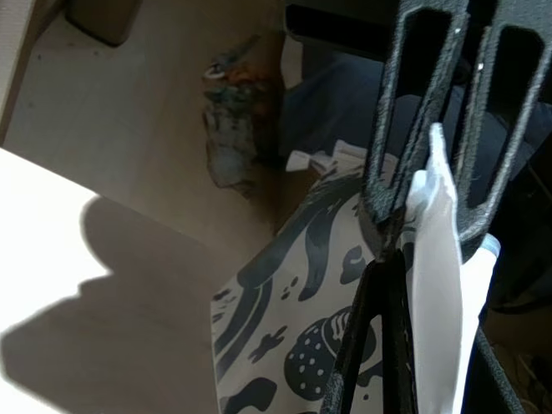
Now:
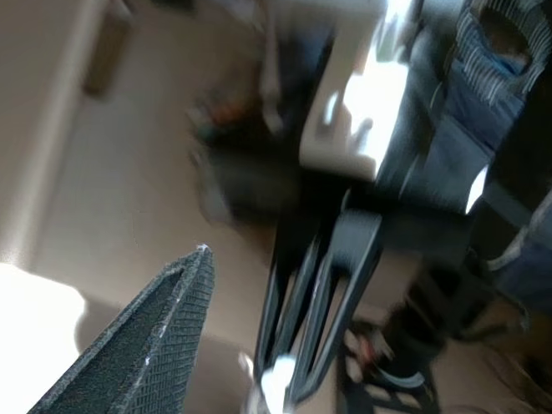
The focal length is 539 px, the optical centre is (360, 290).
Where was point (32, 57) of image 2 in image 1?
out of view
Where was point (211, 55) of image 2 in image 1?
[230, 19]
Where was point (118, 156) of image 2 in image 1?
[126, 108]
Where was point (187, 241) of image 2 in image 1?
[193, 203]
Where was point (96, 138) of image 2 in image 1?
[104, 88]
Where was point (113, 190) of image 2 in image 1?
[119, 143]
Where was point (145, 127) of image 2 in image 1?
[157, 82]
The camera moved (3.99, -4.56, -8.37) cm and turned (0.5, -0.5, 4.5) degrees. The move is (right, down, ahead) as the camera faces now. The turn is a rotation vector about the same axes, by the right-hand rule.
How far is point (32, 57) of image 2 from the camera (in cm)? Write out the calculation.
Match in image 1: out of view, so can't triangulate
Estimated depth ~ 27.3 cm
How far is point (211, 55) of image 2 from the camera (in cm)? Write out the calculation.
Match in image 1: (230, 19)
Lens distortion: small
Without the rotation = (230, 19) rotated by (-0.5, 0.5, -4.5) degrees = (215, 36)
Parallax in y = 36 - 55 = -19 px
Pixels from centre = 36 - 290 = -254 px
Depth = (focal length * move down - pixels from centre * move ahead) / parallax = (539 * (-4.56) - (-254) * (-8.37)) / (-19) = (-2457.84 - 2125.98) / (-19) = -4583.82 / (-19) = 241.3 cm
